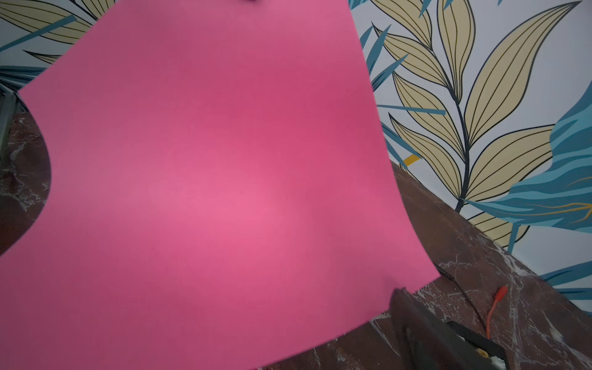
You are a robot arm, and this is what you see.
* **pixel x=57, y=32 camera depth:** 45.5 centimetres
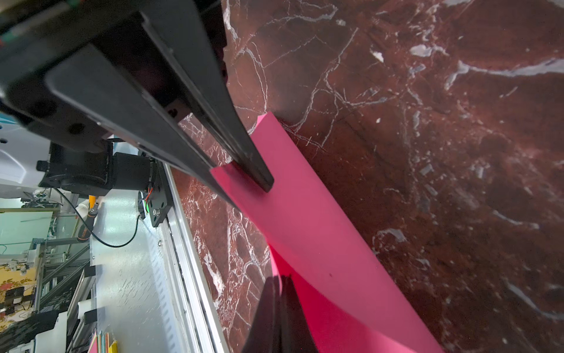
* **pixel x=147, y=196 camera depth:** 37.7 centimetres
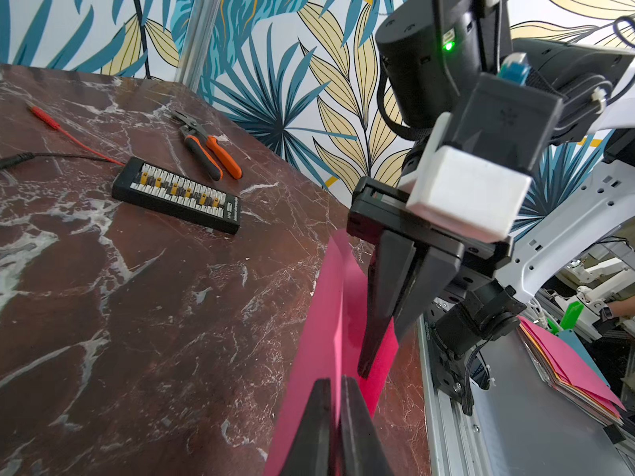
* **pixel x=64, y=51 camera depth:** 46.9 centimetres
